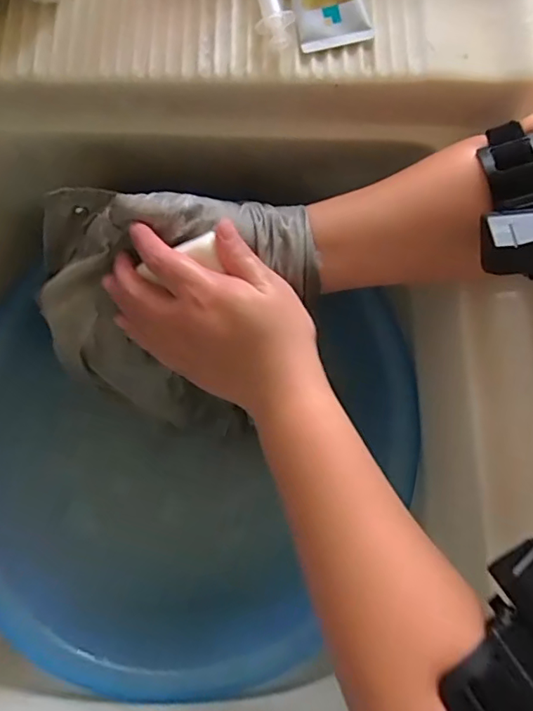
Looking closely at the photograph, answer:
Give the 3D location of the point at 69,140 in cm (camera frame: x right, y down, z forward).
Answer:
(-14.4, -16.0, 36.3)

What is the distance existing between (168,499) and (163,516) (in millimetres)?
14

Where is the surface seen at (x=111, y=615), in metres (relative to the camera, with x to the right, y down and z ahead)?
(-0.117, 0.188, 0.467)

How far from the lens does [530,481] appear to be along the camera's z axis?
33.7 cm

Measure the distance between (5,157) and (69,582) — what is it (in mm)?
334

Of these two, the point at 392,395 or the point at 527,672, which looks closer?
the point at 527,672

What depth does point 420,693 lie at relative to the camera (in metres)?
0.24

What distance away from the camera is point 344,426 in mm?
301

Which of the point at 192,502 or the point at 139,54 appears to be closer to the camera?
the point at 139,54

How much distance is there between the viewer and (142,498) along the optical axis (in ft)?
1.71

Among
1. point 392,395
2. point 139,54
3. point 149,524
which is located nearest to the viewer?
point 139,54

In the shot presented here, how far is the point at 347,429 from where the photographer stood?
0.30 metres

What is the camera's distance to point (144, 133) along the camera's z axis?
0.36 metres

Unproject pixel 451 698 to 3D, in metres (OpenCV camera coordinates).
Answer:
(0.074, 0.128, 0.239)

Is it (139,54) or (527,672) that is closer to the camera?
(527,672)

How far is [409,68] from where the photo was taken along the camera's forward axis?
11.84 inches

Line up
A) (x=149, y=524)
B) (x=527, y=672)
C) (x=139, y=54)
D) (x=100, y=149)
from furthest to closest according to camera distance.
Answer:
(x=149, y=524), (x=100, y=149), (x=139, y=54), (x=527, y=672)

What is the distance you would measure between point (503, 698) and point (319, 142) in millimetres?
324

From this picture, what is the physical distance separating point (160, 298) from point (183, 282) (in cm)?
2.3

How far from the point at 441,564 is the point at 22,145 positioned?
0.37 metres

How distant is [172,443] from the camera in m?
0.54

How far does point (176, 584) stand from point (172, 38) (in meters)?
0.43

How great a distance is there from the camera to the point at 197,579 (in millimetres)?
501
